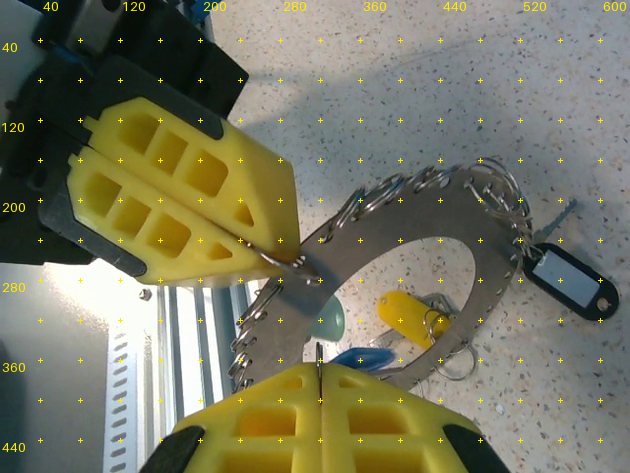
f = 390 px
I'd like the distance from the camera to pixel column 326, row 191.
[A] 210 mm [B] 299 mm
[B] 299 mm
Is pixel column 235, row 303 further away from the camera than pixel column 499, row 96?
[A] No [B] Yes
[B] Yes
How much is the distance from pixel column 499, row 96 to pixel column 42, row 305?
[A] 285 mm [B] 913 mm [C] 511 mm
[C] 511 mm
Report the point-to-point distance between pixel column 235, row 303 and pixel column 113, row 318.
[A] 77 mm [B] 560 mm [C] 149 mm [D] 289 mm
[C] 149 mm
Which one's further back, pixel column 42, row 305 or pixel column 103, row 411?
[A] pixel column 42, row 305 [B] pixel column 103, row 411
[A] pixel column 42, row 305
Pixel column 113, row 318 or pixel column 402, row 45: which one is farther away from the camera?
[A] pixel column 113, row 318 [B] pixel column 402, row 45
[A] pixel column 113, row 318
